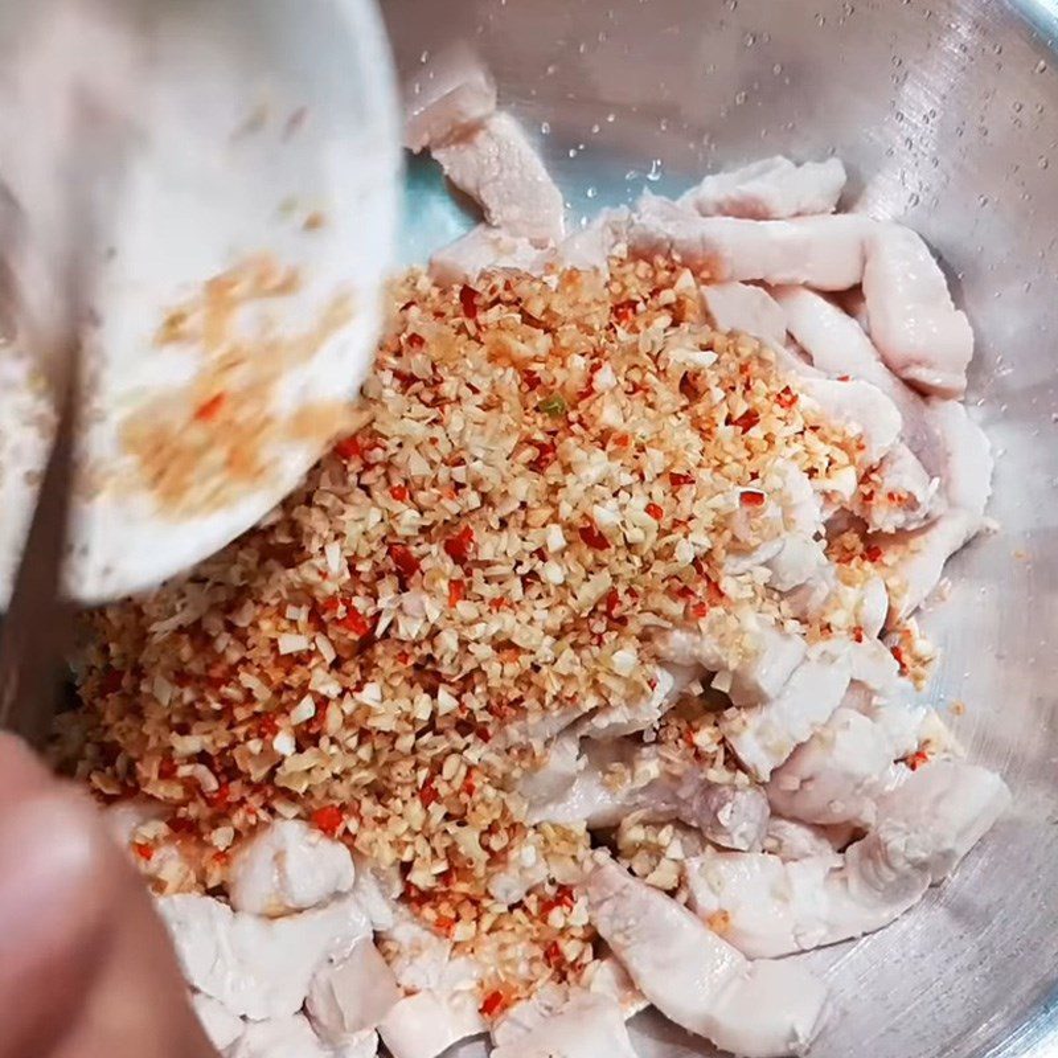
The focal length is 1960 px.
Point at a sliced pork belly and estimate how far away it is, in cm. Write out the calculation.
Pixel: (856, 876)
Endpoints: (710, 921), (1007, 796)
Apparent size = sqrt((1007 - 710)**2 + (921 - 796)**2) = 322 px
Real size ~ 5.6 cm
Depth = focal length * real size / apparent size = 1960 * 5.6 / 322 = 34.1 cm
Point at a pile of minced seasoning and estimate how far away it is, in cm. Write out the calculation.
Pixel: (462, 598)
Endpoints: (158, 882), (753, 340)
Apparent size = sqrt((753 - 158)**2 + (882 - 340)**2) = 805 px
Real size ~ 13.3 cm
Depth = focal length * real size / apparent size = 1960 * 13.3 / 805 = 32.4 cm
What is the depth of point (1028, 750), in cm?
35.0
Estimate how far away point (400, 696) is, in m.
0.316
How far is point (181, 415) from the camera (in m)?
0.289
